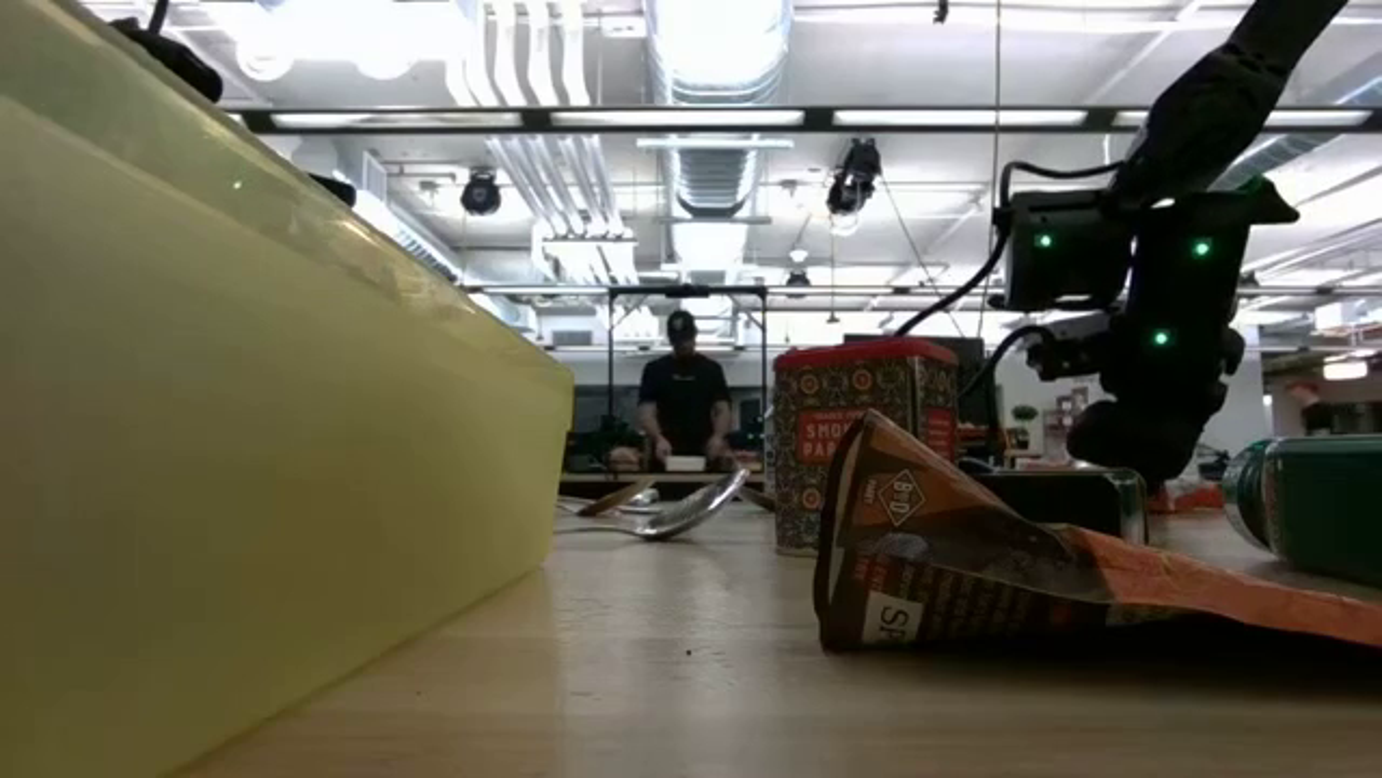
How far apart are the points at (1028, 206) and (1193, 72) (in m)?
0.111
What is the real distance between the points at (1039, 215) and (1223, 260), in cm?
10.1
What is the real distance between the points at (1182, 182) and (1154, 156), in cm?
4.4
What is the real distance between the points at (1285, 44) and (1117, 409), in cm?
23.0
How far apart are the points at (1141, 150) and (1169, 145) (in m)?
0.014
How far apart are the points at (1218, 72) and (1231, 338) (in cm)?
18.7
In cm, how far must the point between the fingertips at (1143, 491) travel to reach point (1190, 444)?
11.4
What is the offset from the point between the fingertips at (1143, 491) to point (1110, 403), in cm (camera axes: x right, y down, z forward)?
-6.6, -6.6, -7.0
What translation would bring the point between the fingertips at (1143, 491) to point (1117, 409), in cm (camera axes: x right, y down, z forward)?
-6.6, -6.2, -7.8
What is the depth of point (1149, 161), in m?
0.409
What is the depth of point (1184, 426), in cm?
41.9
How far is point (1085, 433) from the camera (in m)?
0.430
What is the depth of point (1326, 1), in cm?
40.5
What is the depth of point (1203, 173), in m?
0.418
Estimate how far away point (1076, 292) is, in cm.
44.5
